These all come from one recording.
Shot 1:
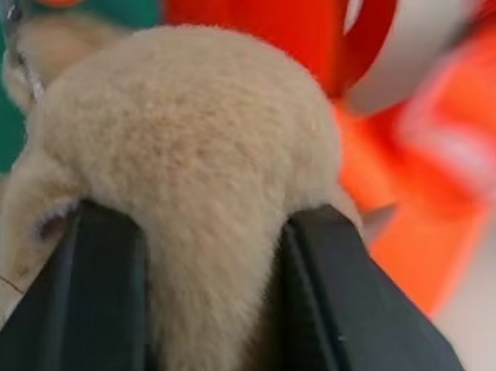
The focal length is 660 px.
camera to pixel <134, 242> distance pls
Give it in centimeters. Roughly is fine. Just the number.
7
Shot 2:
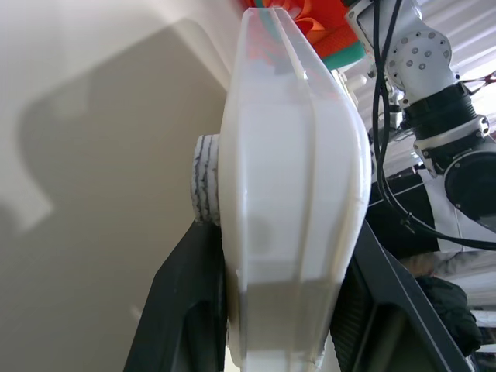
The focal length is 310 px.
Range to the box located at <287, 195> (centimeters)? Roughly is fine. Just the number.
6
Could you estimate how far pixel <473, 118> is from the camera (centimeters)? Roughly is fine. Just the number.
29
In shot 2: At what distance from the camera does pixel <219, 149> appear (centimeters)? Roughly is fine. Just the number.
6
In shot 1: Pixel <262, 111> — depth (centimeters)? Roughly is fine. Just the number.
8
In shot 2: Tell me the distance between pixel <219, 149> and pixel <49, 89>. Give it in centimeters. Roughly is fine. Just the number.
8
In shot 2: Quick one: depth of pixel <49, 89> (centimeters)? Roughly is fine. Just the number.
10
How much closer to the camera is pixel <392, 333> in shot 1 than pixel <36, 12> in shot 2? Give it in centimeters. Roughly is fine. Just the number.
4
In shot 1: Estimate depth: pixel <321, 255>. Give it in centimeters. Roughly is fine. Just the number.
7
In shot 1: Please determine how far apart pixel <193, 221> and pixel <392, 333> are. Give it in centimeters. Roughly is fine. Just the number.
2
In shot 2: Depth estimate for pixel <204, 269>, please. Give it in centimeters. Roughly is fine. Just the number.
6
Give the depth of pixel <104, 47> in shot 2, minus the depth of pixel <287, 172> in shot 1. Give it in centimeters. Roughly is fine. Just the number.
5
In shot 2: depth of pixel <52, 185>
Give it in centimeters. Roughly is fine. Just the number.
9
